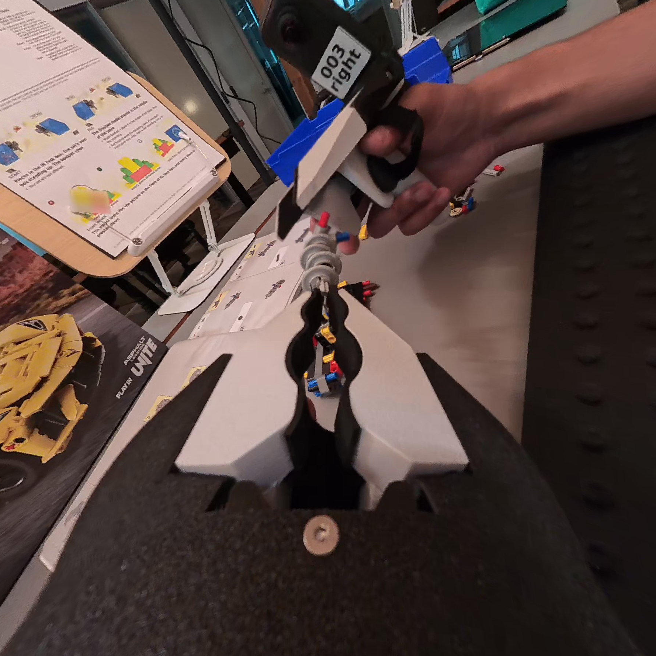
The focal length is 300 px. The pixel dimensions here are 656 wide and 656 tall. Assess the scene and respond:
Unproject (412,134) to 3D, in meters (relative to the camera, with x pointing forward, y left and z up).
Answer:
(0.183, -0.052, 0.119)

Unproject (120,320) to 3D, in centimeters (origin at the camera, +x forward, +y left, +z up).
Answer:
(41.6, 29.1, 1.0)

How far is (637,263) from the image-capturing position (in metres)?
0.163

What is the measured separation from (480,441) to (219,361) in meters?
0.075

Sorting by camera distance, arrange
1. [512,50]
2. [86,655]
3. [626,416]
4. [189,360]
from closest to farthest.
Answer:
1. [86,655]
2. [626,416]
3. [189,360]
4. [512,50]

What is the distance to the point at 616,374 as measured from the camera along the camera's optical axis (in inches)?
5.31

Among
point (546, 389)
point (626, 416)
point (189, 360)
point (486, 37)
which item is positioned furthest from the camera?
point (486, 37)

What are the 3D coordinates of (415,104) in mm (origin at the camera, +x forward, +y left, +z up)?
(209, -61, 157)

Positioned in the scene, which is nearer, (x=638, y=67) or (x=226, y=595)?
(x=226, y=595)

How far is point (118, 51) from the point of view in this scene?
3479mm

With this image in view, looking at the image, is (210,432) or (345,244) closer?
(210,432)

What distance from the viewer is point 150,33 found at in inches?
146.78

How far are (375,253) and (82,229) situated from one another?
409 millimetres

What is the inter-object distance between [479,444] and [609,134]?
1.049 ft

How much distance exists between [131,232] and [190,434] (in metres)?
0.485

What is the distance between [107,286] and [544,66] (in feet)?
6.068

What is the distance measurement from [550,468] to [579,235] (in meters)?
0.154

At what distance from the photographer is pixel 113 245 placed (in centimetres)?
42.9

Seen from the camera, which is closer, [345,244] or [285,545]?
[285,545]

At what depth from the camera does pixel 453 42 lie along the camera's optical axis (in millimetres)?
868

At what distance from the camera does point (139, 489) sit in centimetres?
5.9

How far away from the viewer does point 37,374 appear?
0.330 metres

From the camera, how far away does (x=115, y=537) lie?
0.172 ft
